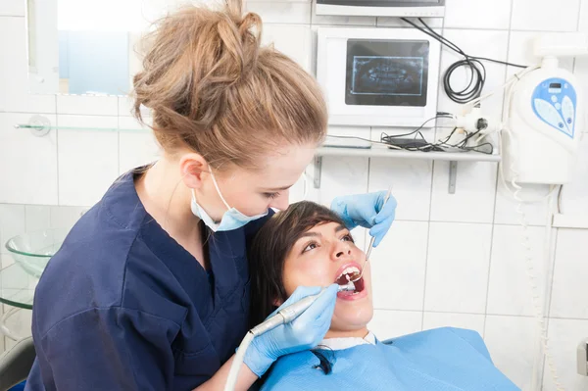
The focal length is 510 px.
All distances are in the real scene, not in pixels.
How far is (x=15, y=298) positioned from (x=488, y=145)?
191 centimetres

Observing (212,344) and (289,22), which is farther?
(289,22)

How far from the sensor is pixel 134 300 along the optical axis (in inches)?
38.6

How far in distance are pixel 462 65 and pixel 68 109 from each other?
1.75m

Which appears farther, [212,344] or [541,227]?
[541,227]

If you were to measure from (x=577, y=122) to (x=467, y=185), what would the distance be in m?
0.50

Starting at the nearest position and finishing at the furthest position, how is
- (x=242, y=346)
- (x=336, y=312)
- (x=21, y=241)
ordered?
(x=242, y=346)
(x=336, y=312)
(x=21, y=241)

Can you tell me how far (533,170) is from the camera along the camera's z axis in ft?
7.05

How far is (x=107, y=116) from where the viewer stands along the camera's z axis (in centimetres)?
230

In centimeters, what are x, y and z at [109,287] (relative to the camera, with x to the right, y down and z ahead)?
(-34, 17, 96)

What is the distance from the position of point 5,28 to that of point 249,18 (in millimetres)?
1794

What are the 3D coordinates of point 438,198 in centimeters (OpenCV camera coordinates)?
(65, 1, 230)

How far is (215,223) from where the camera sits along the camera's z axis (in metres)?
1.14

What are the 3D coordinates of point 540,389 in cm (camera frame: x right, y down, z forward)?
(114, 90, 237)

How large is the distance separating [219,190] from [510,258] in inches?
67.6

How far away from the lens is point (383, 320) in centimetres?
240

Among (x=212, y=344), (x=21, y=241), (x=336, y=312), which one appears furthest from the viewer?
(x=21, y=241)

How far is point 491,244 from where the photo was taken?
2.32 m

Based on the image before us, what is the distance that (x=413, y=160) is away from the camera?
2273 mm

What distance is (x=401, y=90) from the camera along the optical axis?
2.21m

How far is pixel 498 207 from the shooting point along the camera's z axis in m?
2.30

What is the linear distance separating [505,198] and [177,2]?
1.72m

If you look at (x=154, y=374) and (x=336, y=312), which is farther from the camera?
(x=336, y=312)
